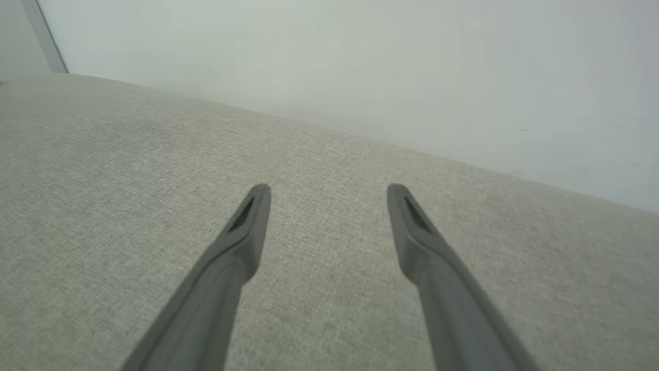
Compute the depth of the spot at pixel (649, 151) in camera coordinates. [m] 0.347 meters.
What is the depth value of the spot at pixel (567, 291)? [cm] Maybe 15.6 centimeters.
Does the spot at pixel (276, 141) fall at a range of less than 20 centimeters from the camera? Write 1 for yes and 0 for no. 0
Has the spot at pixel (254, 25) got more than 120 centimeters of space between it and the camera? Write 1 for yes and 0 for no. 0
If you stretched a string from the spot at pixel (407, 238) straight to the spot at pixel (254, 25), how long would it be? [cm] They're about 49.1 centimeters apart.
